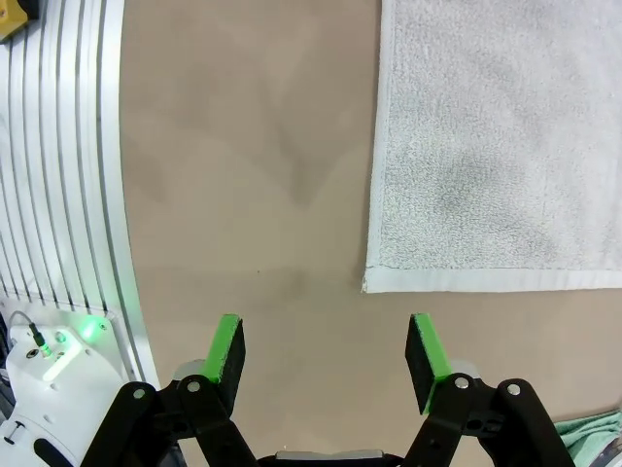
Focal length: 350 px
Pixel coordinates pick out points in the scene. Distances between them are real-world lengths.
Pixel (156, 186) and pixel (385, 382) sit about 8.1 inches from each other.
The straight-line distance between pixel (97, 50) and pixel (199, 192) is 9.5 inches.
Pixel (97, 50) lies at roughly 10.8 inches from the camera.
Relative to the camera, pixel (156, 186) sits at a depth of 7.5 inches.
